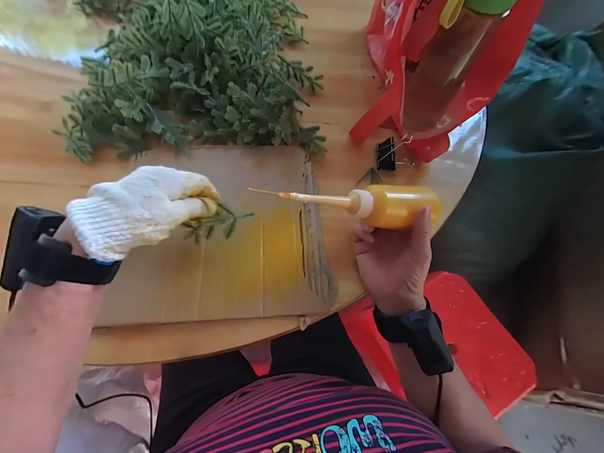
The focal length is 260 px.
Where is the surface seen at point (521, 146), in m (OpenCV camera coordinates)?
(0.524, -0.190, 0.614)

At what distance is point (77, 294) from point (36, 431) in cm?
10.1

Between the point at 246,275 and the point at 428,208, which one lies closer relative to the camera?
the point at 428,208

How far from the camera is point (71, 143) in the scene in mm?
366

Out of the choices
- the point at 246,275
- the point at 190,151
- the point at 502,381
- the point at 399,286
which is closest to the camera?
the point at 399,286

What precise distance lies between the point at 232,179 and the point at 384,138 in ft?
0.83

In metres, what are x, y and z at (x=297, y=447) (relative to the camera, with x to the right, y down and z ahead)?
(-0.004, 0.196, 0.226)

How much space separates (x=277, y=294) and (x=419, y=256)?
170mm

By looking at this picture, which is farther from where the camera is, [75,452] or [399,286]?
[75,452]

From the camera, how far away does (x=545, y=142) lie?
59.5cm

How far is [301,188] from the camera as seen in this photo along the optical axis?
0.38 metres

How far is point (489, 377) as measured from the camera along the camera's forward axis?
1.874 ft

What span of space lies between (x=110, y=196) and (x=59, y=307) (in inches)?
3.68

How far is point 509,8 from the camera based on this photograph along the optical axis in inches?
11.21

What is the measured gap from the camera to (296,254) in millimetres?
337

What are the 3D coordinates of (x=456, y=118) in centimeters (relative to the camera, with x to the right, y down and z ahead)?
(23.1, -16.1, 38.4)

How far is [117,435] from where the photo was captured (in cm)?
36.9

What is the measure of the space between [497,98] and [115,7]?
86.3 cm

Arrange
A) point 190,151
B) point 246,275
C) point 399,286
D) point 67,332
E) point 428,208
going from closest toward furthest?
point 67,332 → point 428,208 → point 399,286 → point 246,275 → point 190,151

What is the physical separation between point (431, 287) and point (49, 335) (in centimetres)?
71.1

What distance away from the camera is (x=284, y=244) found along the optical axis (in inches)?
13.46

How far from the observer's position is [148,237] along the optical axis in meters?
0.23

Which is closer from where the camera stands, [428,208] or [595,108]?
[428,208]
